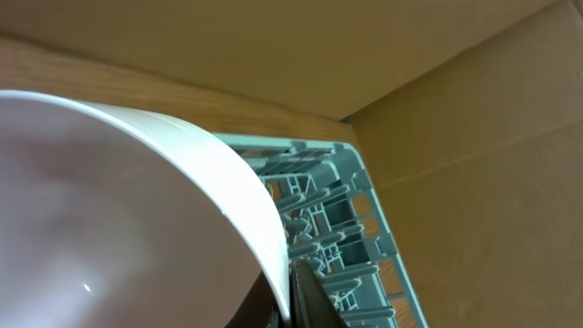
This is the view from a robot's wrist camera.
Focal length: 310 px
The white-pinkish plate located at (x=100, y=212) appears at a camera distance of 12.2 centimetres.
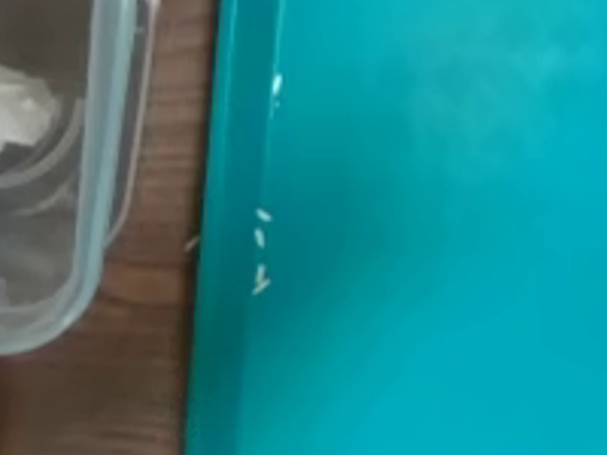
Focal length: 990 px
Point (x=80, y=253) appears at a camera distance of 21.0 centimetres.
